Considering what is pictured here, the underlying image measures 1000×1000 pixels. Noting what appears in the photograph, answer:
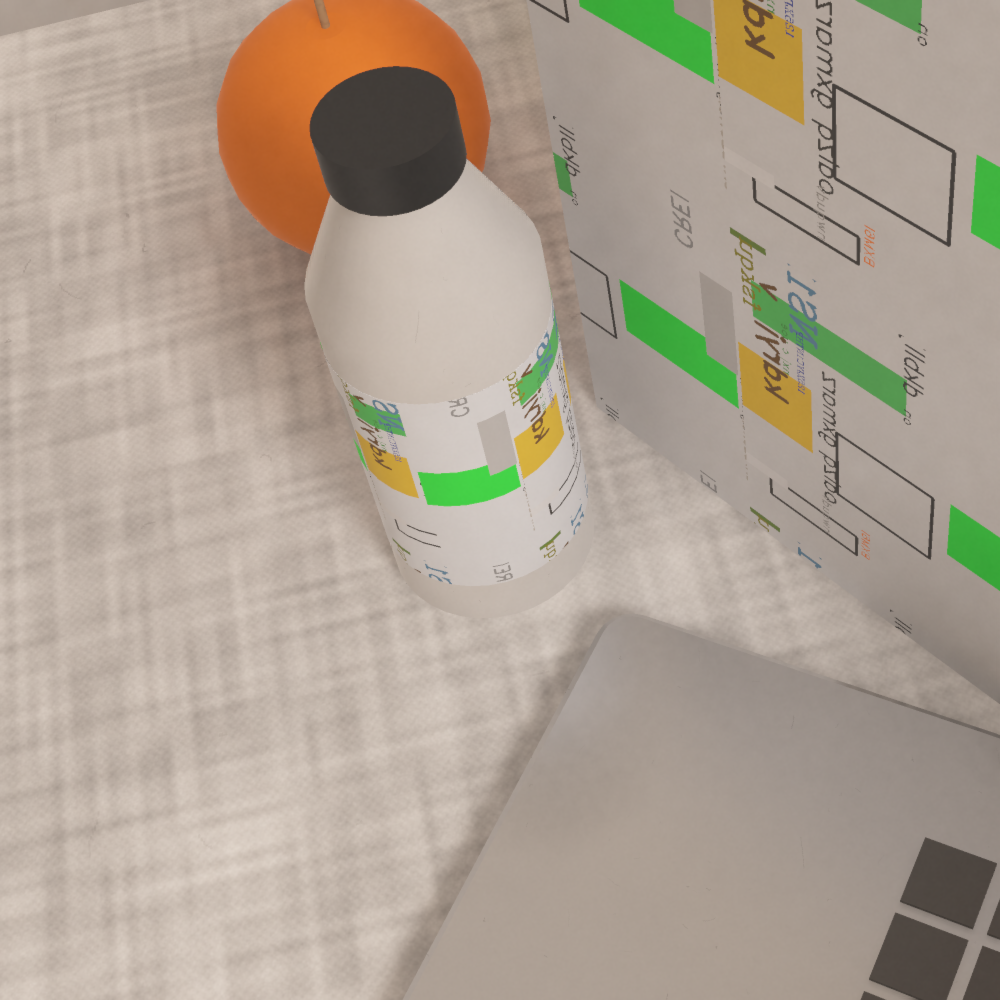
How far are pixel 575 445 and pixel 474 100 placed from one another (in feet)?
0.40

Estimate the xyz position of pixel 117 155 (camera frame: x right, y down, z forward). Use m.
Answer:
(-0.124, -0.111, 0.598)

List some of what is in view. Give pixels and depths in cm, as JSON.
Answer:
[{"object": "bottle", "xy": [445, 351], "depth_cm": 39.0}]

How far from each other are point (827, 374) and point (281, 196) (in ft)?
0.60

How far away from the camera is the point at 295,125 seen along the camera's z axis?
1.639ft

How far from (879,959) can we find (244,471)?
0.22m

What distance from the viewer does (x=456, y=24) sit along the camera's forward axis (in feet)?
2.01

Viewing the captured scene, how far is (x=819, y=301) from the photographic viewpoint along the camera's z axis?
1.253 ft

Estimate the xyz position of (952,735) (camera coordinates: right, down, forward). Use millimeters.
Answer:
(102, 53, 419)

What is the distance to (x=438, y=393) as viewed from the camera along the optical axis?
39.9 cm

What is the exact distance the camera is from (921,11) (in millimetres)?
301

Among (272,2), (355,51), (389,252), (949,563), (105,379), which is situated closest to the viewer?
(389,252)

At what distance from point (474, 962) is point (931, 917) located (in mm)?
99

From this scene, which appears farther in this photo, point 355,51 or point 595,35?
point 355,51

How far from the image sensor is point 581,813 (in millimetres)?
422

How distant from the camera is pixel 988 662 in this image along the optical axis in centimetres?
42.5

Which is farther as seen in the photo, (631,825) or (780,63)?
(631,825)

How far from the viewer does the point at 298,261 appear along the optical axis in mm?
557
